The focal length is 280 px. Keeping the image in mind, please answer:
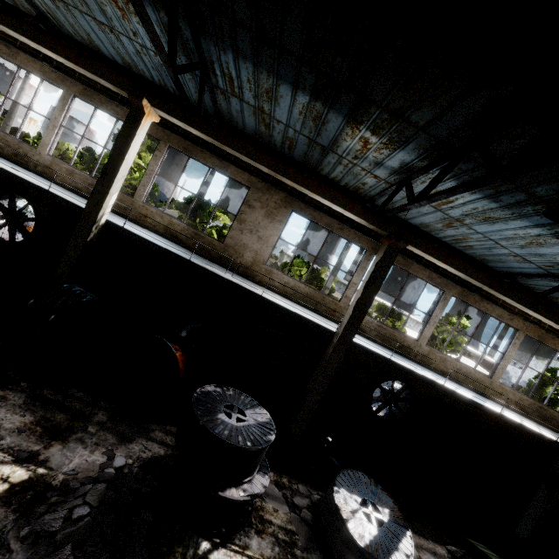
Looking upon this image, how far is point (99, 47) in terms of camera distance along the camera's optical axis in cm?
1059

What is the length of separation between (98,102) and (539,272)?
61.0 feet

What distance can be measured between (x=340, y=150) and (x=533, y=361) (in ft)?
214

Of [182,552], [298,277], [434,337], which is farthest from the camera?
[434,337]

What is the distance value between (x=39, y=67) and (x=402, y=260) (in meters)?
16.6

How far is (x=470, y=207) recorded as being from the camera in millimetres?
8742

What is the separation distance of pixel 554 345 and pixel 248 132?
17.0 m

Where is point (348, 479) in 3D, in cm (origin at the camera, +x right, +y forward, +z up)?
(178, 724, -517)

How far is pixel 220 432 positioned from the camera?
5617 mm

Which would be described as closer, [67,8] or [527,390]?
[67,8]

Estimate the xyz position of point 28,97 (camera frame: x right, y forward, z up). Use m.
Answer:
(-62.39, 69.44, 45.24)

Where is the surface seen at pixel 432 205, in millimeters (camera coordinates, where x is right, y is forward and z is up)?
(5377, 9805, 2589)

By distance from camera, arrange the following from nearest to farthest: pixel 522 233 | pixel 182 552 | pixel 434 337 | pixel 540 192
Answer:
pixel 182 552
pixel 540 192
pixel 522 233
pixel 434 337

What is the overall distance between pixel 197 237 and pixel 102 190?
393 centimetres

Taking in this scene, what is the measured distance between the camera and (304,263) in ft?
89.7

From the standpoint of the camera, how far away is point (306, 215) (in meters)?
12.0

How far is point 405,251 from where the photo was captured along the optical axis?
1227 centimetres

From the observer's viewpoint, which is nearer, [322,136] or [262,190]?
[322,136]

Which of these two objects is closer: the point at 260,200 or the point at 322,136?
the point at 322,136

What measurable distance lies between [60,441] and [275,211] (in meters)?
9.77

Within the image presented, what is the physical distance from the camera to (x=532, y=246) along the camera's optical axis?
920cm

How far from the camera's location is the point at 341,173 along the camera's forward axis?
10883mm

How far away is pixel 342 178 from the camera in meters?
11.3
